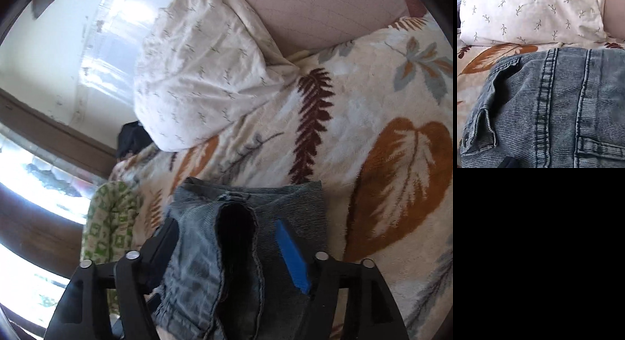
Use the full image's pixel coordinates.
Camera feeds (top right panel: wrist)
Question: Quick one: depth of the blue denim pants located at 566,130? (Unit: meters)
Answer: 0.115m

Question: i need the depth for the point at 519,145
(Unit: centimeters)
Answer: 11.5cm

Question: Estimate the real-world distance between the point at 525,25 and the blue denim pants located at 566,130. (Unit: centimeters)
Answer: 28.6cm

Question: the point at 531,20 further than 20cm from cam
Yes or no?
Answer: Yes

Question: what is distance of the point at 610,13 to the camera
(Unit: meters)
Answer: 0.423m

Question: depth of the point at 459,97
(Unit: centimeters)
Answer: 24.1cm

